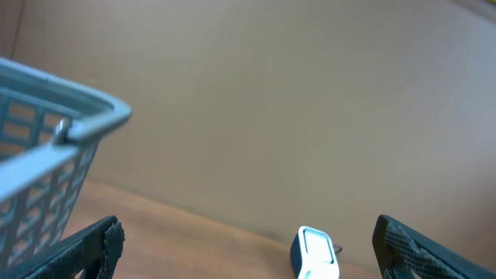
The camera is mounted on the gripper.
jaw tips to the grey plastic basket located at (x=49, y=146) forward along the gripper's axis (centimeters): 5.5
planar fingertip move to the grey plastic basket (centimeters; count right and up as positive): (-11.3, 0.6)
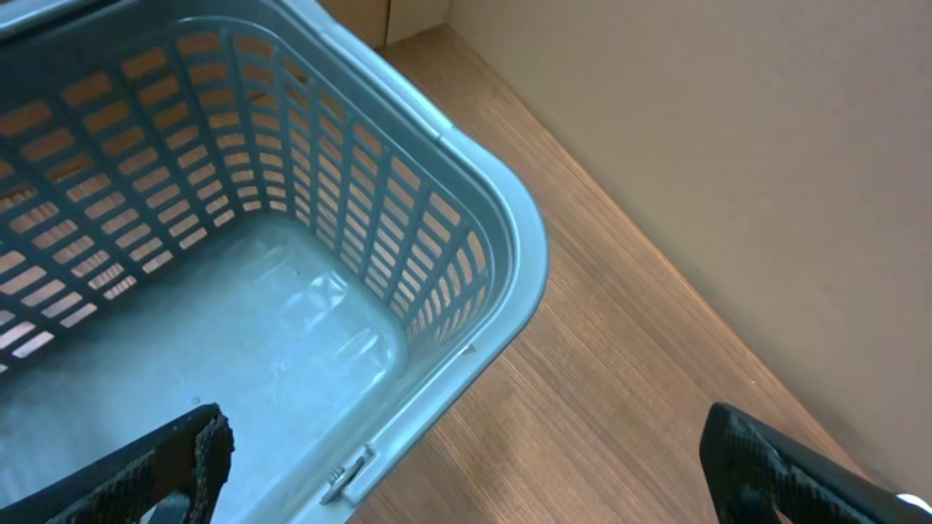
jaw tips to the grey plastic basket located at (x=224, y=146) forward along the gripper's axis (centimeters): 32.2
